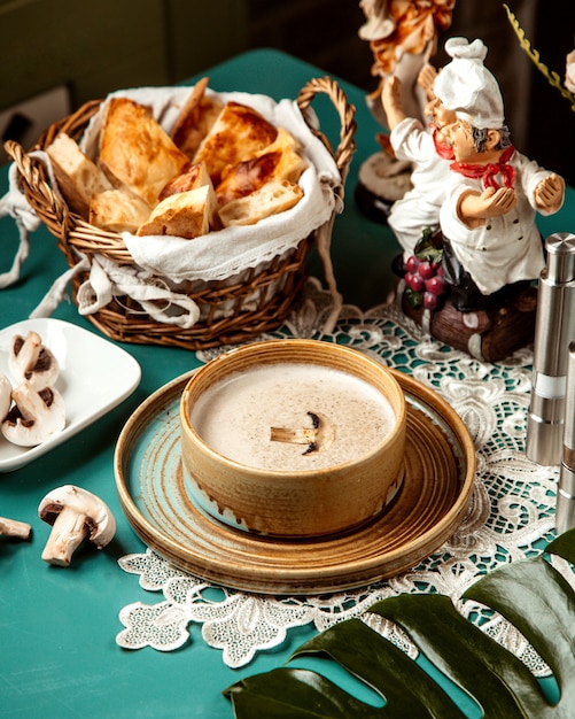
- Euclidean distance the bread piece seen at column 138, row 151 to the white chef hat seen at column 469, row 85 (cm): 28.7
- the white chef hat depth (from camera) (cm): 105.1
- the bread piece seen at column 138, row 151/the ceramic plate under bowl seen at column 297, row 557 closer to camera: ceramic plate under bowl
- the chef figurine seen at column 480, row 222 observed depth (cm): 111.0
